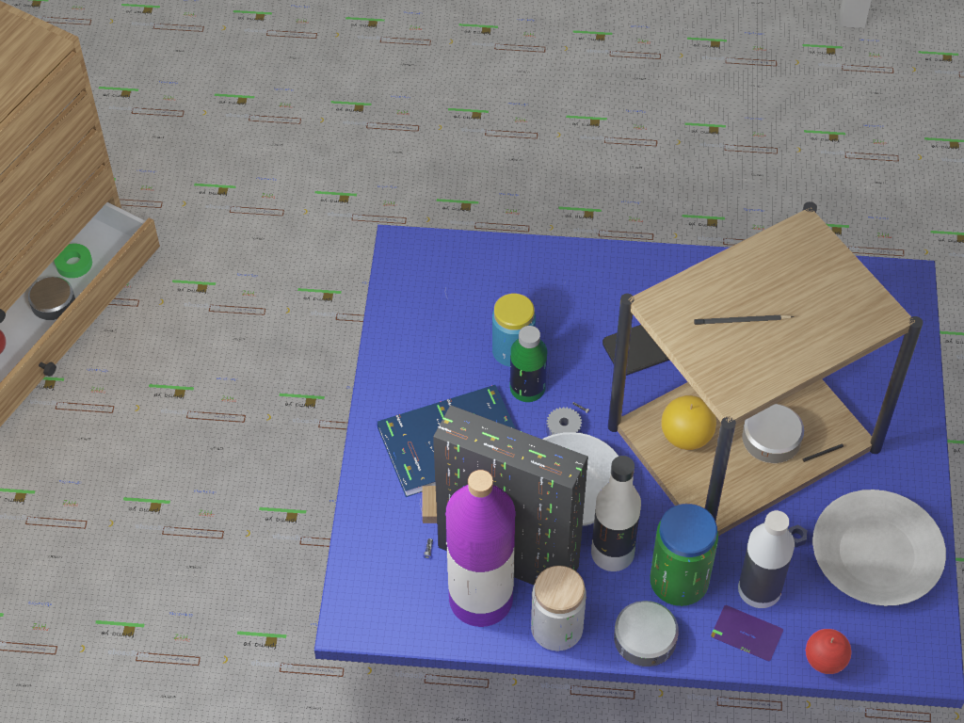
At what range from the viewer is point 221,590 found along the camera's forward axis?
3.232 m

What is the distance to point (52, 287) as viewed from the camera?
3.545m

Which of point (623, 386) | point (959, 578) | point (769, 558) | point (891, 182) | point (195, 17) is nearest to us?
point (769, 558)

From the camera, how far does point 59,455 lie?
3.391 meters

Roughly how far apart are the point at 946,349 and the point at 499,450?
1.473 meters

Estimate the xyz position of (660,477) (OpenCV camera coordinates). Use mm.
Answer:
(253, 165, 2631)

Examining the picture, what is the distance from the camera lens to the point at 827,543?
2.575 metres

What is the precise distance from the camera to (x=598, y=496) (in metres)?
2.466

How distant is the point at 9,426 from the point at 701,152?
1483 millimetres

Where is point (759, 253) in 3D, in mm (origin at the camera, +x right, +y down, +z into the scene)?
(372, -145, 2487)

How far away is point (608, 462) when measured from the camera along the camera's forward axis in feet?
8.644

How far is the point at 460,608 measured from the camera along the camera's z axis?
2.492 metres

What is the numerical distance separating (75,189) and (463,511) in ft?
4.771

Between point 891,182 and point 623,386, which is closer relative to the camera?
point 623,386

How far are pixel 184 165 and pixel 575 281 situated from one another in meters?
1.233

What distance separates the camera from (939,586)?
2.551 metres

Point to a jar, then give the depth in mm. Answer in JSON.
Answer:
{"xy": [558, 608], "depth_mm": 2397}

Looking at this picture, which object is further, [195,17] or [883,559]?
[195,17]
